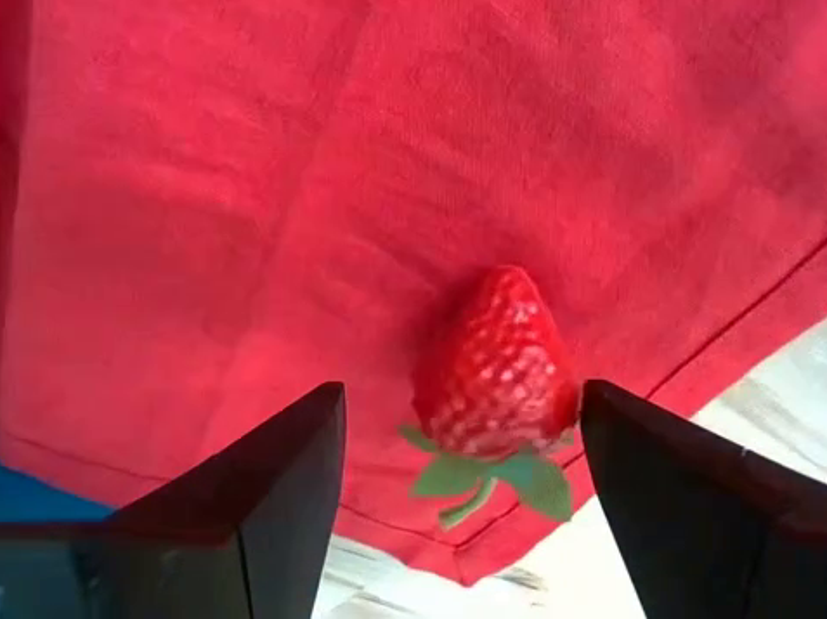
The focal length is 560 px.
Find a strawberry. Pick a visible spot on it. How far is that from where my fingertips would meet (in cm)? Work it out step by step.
Where the fingertips would meet: pixel (472, 403), depth ≈ 10.9 cm
Strawberry: pixel (498, 392), depth ≈ 10.1 cm
Ahead = object depth - fingertip depth = 10.1 - 10.9 = -0.8 cm
Right of the fingertips ≈ 0.4 cm
Down from the fingertips ≈ -0.3 cm
Distance = sqrt(ahead^2 + right^2 + down^2) = sqrt((-0.8)^2 + 0.4^2 + (-0.3)^2) = 0.9 cm
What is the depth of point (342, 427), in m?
0.100
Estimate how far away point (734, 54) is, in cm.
8.2
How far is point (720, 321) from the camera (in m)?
0.113
